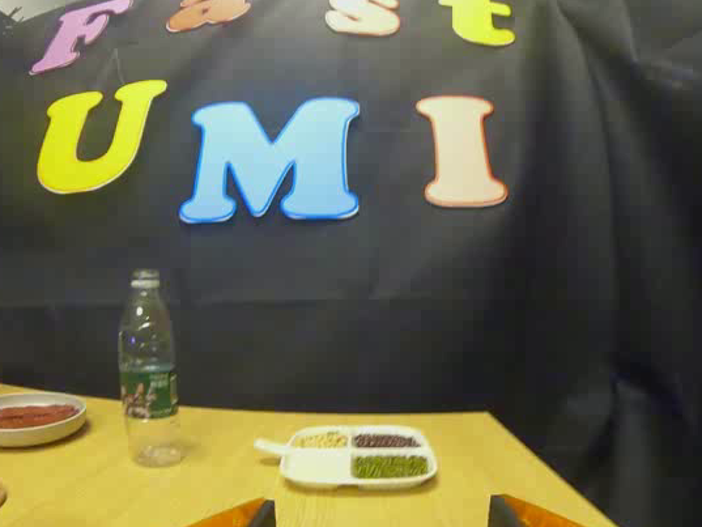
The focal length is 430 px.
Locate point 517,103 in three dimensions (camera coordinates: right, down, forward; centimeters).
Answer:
(35.2, -42.5, 85.0)

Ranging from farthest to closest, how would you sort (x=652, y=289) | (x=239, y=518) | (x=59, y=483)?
(x=652, y=289) > (x=59, y=483) > (x=239, y=518)

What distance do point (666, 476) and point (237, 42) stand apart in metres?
1.350

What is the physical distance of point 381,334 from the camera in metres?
0.736

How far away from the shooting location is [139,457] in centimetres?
36.6

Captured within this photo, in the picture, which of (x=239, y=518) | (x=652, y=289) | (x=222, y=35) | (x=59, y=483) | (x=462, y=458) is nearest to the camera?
(x=239, y=518)

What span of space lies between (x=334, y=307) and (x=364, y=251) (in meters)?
0.126

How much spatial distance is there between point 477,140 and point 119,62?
0.865 metres

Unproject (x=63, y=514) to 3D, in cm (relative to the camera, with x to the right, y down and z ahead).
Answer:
(-24.4, 21.2, 22.9)

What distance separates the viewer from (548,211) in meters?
0.797

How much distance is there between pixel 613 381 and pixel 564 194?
449mm

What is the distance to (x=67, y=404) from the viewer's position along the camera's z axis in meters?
0.513

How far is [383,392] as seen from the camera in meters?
0.716

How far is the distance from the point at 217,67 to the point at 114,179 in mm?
349

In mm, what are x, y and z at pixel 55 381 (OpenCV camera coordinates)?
(-586, 225, 663)

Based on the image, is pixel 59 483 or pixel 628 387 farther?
pixel 628 387

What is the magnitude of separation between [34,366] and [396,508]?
770 mm

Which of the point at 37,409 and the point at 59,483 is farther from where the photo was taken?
the point at 37,409

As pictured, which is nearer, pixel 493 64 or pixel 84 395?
pixel 84 395

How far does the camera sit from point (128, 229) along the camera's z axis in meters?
0.737

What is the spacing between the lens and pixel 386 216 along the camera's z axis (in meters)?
0.779

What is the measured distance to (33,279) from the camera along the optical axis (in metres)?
0.698

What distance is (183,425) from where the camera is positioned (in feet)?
1.753
